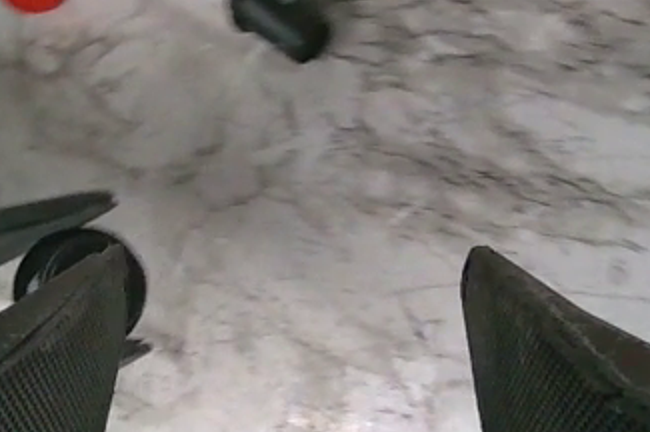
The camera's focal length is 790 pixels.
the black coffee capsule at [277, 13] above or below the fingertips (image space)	Above.
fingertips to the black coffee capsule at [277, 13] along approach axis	19.9 cm.
